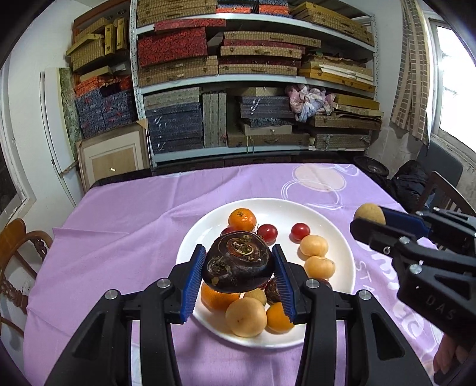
**Please say which way the purple cloth located at (121, 239) must be moved horizontally for it to be centred in this photo.**
right

**Is the dark wrinkled fruit located at (238, 263) too wide to fit in the gripper, which opens to 75 mm?**
no

**With the purple cloth located at (121, 239) as the reference, is the white plate located at (283, 213) to its left or right in the image?**
right

